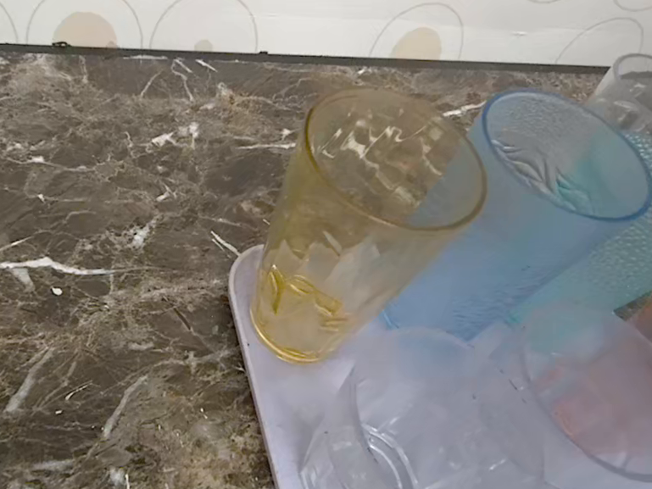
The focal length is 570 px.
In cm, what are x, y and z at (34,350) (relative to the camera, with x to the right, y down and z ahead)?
(-16.6, 5.7, 29.5)

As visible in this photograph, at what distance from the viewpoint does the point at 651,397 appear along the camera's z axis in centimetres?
33.2

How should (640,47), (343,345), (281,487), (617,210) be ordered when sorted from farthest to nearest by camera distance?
(640,47) > (343,345) > (617,210) > (281,487)

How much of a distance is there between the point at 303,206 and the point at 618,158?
0.169m

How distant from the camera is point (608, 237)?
0.993 ft

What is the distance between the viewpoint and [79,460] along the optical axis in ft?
0.895

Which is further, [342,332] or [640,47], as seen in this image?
[640,47]

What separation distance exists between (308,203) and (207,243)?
0.479 feet

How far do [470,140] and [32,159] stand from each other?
0.280m

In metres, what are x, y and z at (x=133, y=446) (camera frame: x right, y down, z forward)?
(-0.103, 0.102, 0.289)

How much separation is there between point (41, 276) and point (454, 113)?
15.56 inches

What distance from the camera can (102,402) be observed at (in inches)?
11.62

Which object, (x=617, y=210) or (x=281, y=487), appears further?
(x=617, y=210)

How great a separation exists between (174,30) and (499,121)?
1.040ft

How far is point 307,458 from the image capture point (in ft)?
1.041

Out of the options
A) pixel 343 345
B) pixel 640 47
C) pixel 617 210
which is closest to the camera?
pixel 617 210

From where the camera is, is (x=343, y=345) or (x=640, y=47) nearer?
(x=343, y=345)

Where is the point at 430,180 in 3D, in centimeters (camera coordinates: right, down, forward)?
(4.5, -2.8, 29.9)

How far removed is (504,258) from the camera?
315mm

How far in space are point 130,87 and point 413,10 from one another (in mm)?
298

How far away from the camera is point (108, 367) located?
1.008 ft

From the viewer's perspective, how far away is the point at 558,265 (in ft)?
1.042

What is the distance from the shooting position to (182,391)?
12.50 inches
